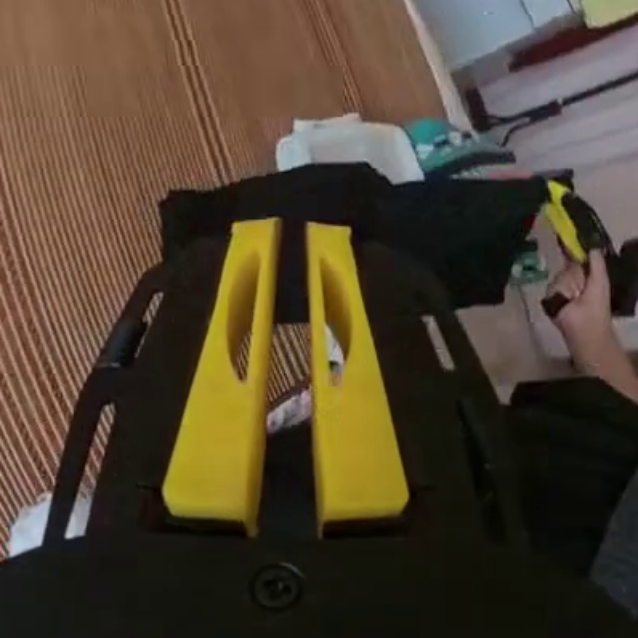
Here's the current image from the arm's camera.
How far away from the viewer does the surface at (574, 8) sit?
Approximately 156 cm.
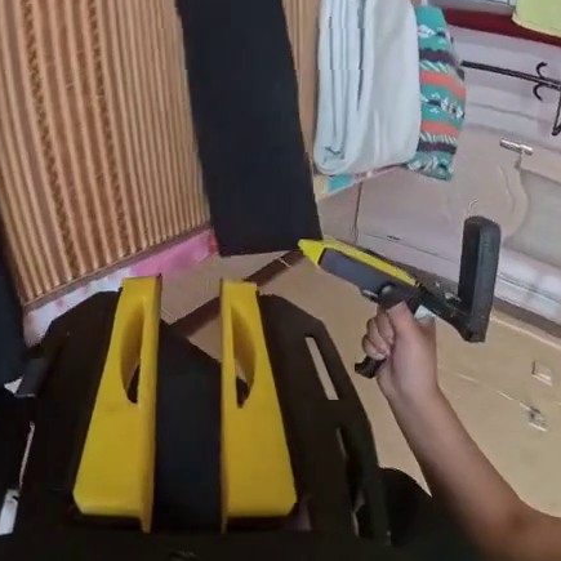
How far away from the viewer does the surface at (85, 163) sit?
Approximately 28 cm.
